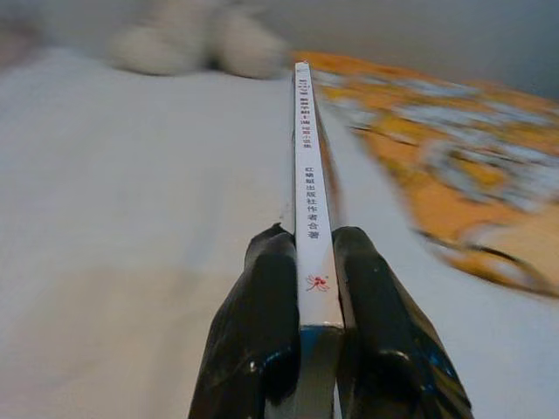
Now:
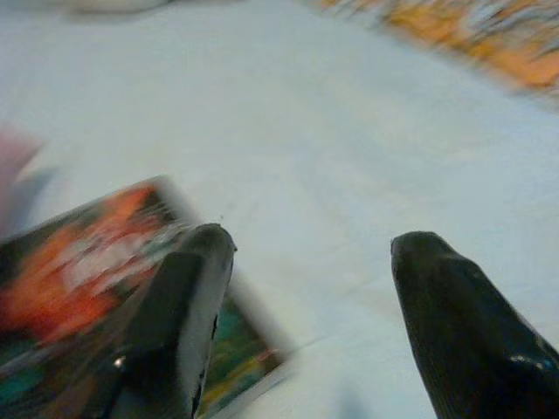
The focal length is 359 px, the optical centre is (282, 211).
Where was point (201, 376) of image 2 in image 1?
on the gripper
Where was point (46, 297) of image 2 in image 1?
out of view
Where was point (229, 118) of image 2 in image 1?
[102, 193]
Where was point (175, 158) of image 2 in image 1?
[14, 215]
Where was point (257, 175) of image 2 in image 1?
[56, 251]
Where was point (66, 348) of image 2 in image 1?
out of view
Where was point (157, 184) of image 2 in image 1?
out of view
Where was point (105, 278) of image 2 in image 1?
out of view
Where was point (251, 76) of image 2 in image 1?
[165, 161]
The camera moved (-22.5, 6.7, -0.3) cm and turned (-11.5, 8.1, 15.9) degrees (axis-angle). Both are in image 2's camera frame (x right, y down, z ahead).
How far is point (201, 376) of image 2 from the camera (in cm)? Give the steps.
Match in image 1: it moves with the camera, so can't triangulate
Estimated depth ~ 7.4 cm
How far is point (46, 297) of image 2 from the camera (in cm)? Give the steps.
Match in image 1: out of view, so can't triangulate
Estimated depth ~ 21.4 cm
